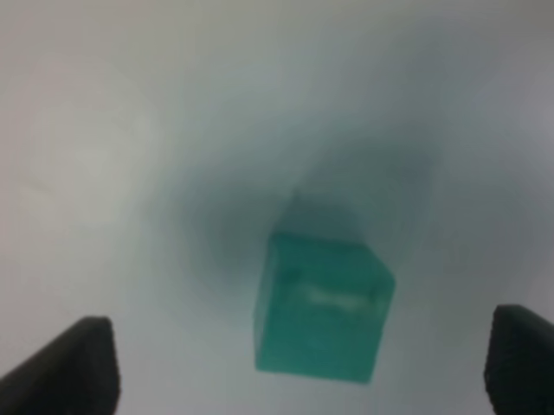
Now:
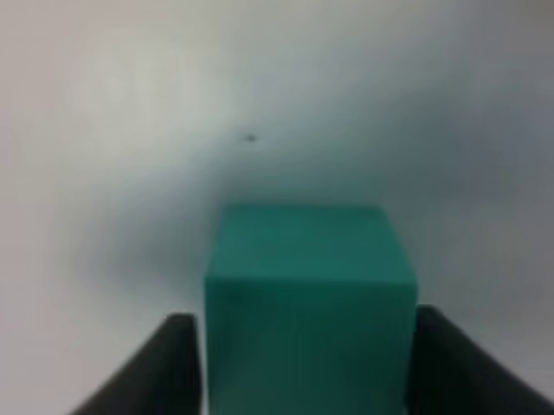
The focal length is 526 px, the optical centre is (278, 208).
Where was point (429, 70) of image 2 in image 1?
[412, 195]
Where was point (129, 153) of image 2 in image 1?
[233, 210]
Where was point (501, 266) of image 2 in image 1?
[436, 317]
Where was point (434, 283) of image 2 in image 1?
[396, 321]
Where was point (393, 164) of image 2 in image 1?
[384, 244]
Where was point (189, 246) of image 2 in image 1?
[253, 273]
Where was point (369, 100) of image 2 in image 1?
[377, 205]
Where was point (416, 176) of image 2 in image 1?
[396, 253]
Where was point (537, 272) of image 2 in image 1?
[456, 324]
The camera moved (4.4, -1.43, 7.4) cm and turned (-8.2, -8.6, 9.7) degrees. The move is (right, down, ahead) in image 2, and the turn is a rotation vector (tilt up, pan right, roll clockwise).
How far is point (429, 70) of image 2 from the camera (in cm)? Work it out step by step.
Match in image 1: (412, 195)
Lens distortion: small
With the camera's turn undone = (412, 195) rotated by (8.2, 8.6, -9.7) degrees = (492, 85)
Disparity in x = 492 - 429 = 63 px
Pixels from centre = 492 - 278 = 214 px
Depth = (focal length * move right - pixels from centre * move ahead) / disparity = (526 * 4.4 - 214 * 7.4) / 63 = (2314.4 - 1583.6) / 63 = 730.8 / 63 = 11.6 cm
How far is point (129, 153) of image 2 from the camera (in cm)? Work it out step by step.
Match in image 1: (233, 210)
Lens distortion: small
With the camera's turn undone = (233, 210) rotated by (8.2, 8.6, -9.7) degrees = (306, 135)
Disparity in x = 306 - 129 = 177 px
Pixels from centre = 306 - 278 = 28 px
Depth = (focal length * move right - pixels from centre * move ahead) / disparity = (526 * 4.4 - 28 * 7.4) / 177 = (2314.4 - 207.2) / 177 = 2107.2 / 177 = 11.9 cm
